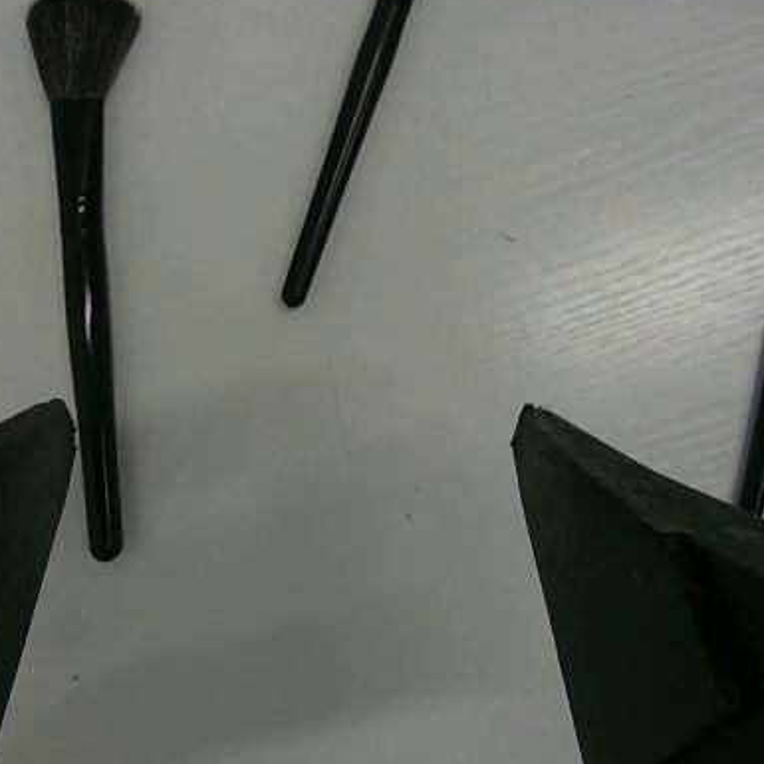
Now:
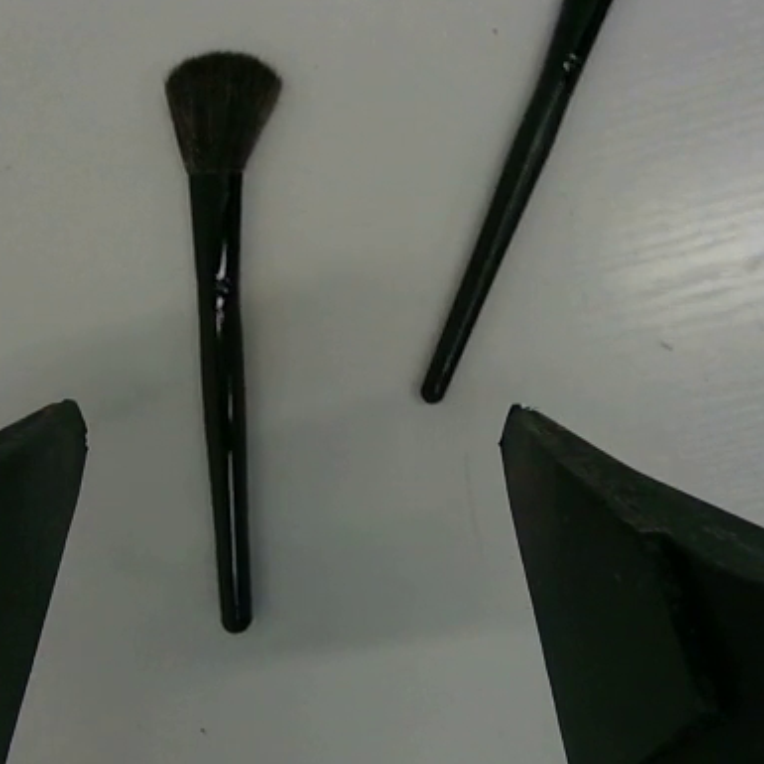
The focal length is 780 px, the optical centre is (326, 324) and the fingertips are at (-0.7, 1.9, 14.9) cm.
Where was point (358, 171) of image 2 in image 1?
[214, 93]
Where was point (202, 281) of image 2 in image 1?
[65, 204]
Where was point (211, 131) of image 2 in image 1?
[72, 60]
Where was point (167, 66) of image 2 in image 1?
[27, 0]
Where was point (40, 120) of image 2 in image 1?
out of view
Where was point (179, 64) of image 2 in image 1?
out of view
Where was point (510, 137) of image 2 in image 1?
[353, 56]
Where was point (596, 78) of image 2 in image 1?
[428, 0]
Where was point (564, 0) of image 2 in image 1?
out of view
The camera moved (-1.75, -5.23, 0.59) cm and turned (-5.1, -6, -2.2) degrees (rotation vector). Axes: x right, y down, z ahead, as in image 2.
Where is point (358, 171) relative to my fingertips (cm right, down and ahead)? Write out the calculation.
Match in image 1: (214, 93)
Lens distortion: small
With the camera's turn undone = (214, 93) rotated by (5.1, 6, 2.2) degrees = (305, 15)
Shift in y = 15 - 171 = -156 px
Pixels from centre = 15 - 324 = -309 px
Depth = (focal length · move down - pixels from centre · move ahead) / shift = (780 · (-5.23) - (-309) · 0.59) / (-156) = (-4079.4 - (-182.31)) / (-156) = -3897.09 / (-156) = 25.0 cm
Right of the camera = (x - centre x) · depth / focal length = (358 - 326) · 25.0 / 780 = 1.0 cm
Down from the camera = (y - centre y) · depth / focal length = (171 - 324) · 25.0 / 780 = -4.9 cm
Offset = (right, down, depth) - fingertips = (1.0, -4.9, 25.0) - (-0.7, 1.9, 14.9) = (1.7, -6.8, 10.1) cm
Between the fingers? no
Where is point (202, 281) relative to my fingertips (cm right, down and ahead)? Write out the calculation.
Match in image 1: (65, 204)
Lens distortion: small
With the camera's turn undone = (65, 204) rotated by (5.1, 6, 2.2) degrees = (155, 128)
Shift in y = 128 - 281 = -153 px
Pixels from centre = 128 - 324 = -196 px
Depth = (focal length · move down - pixels from centre · move ahead) / shift = (780 · (-5.23) - (-196) · 0.59) / (-153) = (-4079.4 - (-115.64)) / (-153) = -3963.76 / (-153) = 25.9 cm
Right of the camera = (x - centre x) · depth / focal length = (202 - 326) · 25.9 / 780 = -4.1 cm
Down from the camera = (y - centre y) · depth / focal length = (281 - 324) · 25.9 / 780 = -1.4 cm
Offset = (right, down, depth) - fingertips = (-4.1, -1.4, 25.9) - (-0.7, 1.9, 14.9) = (-3.4, -3.3, 11.0) cm
Between the fingers? no
